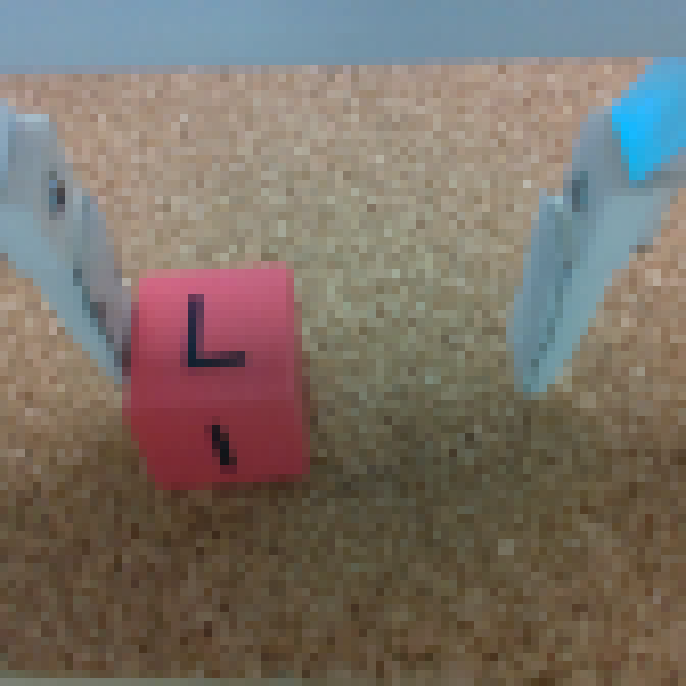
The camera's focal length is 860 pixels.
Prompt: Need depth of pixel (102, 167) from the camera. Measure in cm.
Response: 26.6 centimetres

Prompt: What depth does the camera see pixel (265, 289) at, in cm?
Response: 18.6 centimetres

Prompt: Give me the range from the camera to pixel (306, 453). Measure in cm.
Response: 19.0 centimetres

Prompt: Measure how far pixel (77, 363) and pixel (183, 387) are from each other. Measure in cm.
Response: 6.2 centimetres

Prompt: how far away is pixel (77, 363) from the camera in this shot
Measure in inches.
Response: 8.7 inches

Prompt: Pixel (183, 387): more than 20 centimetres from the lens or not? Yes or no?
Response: no

